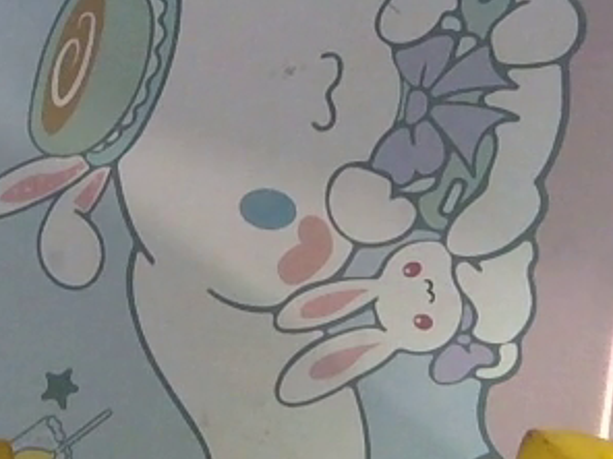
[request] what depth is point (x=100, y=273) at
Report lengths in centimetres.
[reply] ~11.9 centimetres
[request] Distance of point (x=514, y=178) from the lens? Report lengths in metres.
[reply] ~0.102 metres
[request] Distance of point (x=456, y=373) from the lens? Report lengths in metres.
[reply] ~0.102 metres
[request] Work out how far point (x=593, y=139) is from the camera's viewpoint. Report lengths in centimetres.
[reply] ~9.9 centimetres
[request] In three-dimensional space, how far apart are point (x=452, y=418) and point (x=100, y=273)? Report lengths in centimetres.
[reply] ~5.4 centimetres
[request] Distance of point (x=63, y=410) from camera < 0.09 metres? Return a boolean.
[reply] false
